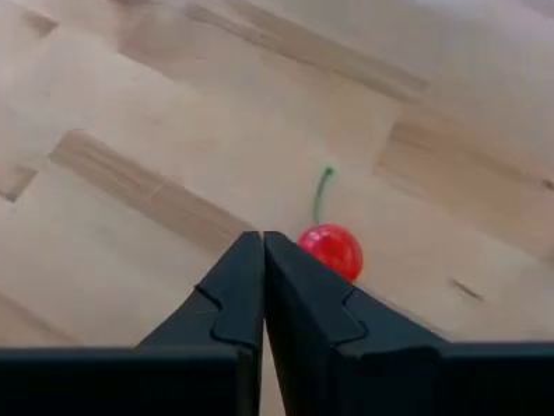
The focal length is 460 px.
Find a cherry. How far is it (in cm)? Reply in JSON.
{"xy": [332, 250], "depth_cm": 16.7}
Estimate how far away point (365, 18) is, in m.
0.224
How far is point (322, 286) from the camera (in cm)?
7.5
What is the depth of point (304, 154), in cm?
20.0
